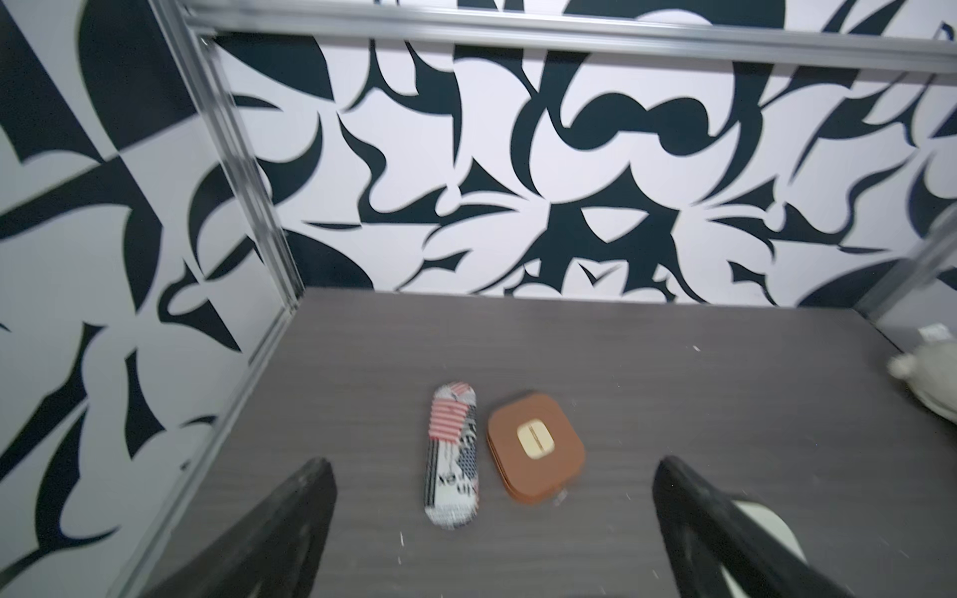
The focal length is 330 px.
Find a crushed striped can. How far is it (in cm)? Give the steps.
Location: (452, 455)
Opposite edges: (427, 455), (476, 455)
Size in pixels = 476 − 427 = 49 px
True size ≈ 5.9 cm
Distance = focal length × true size / size in pixels = 330 × 5.9 / 49 = 39.7 cm
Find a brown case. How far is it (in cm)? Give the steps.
Location: (537, 448)
Opposite edges: (497, 466), (572, 428)
Size in pixels = √((572 − 497)² + (466 − 428)²) = 84 px
True size ≈ 11.0 cm
Distance = focal length × true size / size in pixels = 330 × 11.0 / 84 = 43.2 cm
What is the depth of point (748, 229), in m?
0.61
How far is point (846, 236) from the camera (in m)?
0.63
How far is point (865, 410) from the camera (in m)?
0.53
